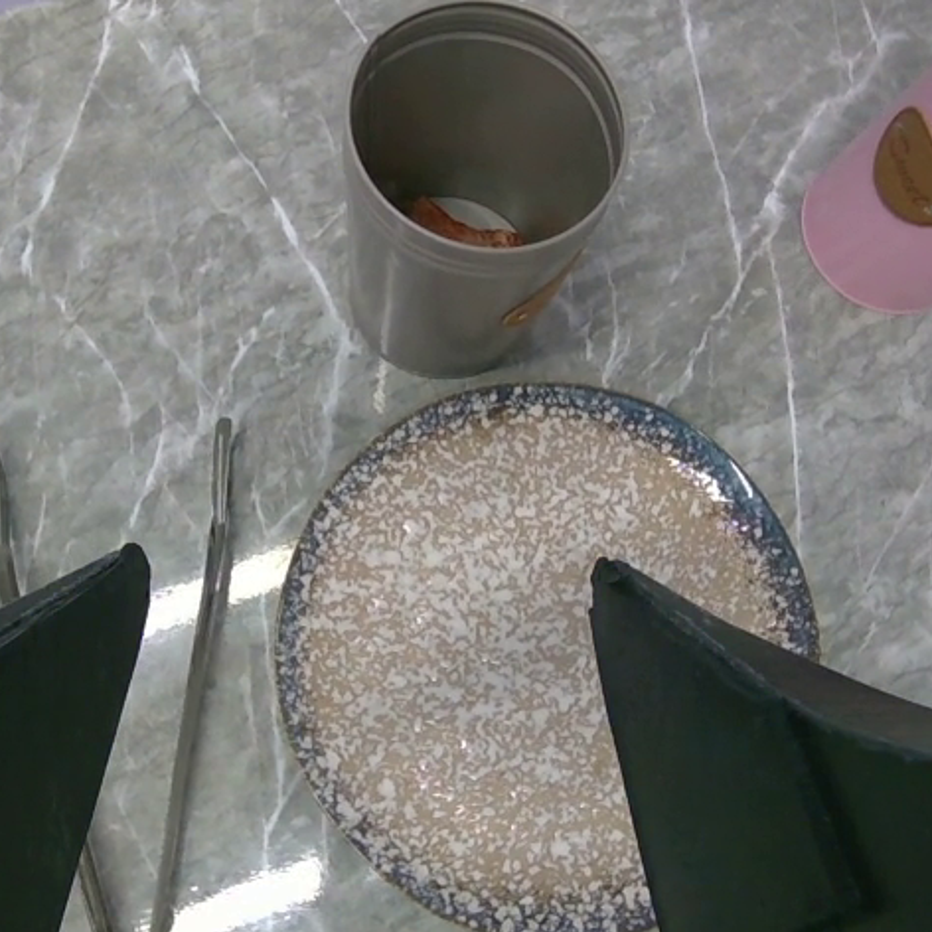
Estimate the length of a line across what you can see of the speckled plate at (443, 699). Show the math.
Physical span ≈ 26.9 cm
Edges: (386, 876), (667, 413)
Span in pixels = √((667 - 386)² + (876 - 413)²) = 542 px
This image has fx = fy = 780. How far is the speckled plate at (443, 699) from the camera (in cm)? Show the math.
Depth = focal length · physical span / span in pixels = 780 · 26.9 / 542 = 38.7 cm
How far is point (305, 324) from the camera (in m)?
0.426
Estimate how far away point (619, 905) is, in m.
0.370
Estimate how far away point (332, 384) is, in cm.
42.1
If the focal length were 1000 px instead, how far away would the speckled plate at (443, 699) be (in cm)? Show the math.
Depth = focal length · physical span / span in pixels = 1000 · 26.9 / 542 = 49.6 cm
